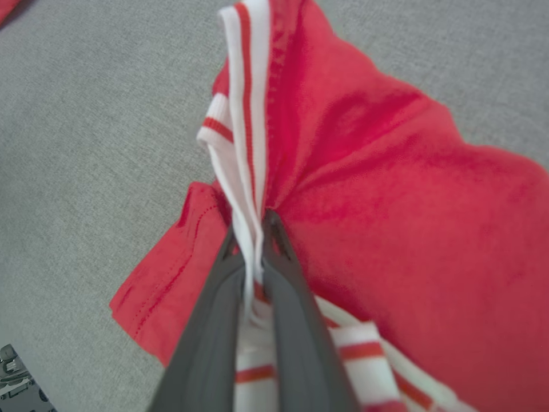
Question: How far do you reckon the surface at (428,289) is from the red cloth @ (409,217)? Answer in a sentence.
Answer: The vector from the surface at (428,289) to the red cloth @ (409,217) has a length of 1.2 in.

Question: Looking at this photo, what's the depth of the red cloth @ (409,217)? Answer in a sentence.
Answer: The camera depth at the red cloth @ (409,217) is 4.7 in.

Question: In this picture, how far from the camera is the surface at (85,374)? Answer in a sentence.
Answer: From the viewpoint of this photo, the surface at (85,374) is 5.9 in away.

Question: Given the surface at (409,197) and the surface at (141,232), return the one farther from the camera. Answer in a sentence.
Answer: Depth comparison of the surface at (409,197) and the surface at (141,232): the farther is the surface at (141,232).

Question: depth of the surface at (428,289)
Answer in a sentence.
Answer: The surface at (428,289) has a depth from the camera of 4.5 in.

Question: Give me the depth of the surface at (310,158). Answer in a sentence.
Answer: The range from the camera to the surface at (310,158) is 4.8 in.

